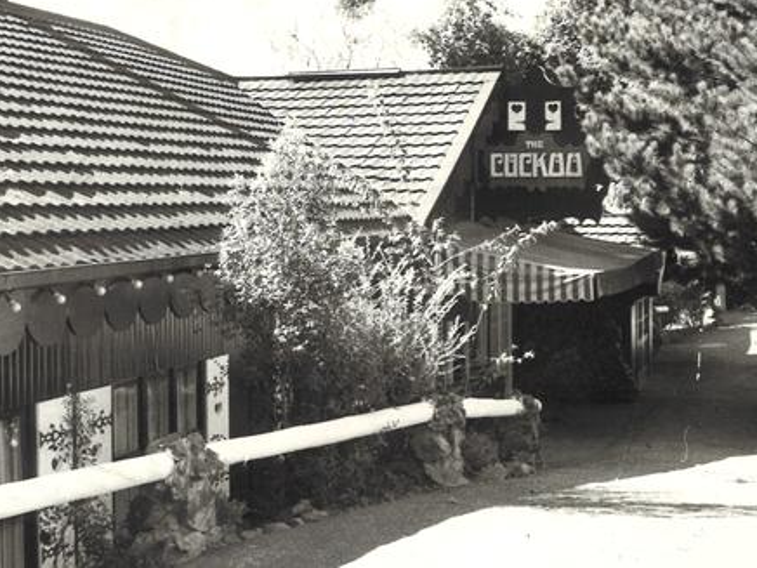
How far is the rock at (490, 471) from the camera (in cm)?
1203.1
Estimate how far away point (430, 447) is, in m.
11.047
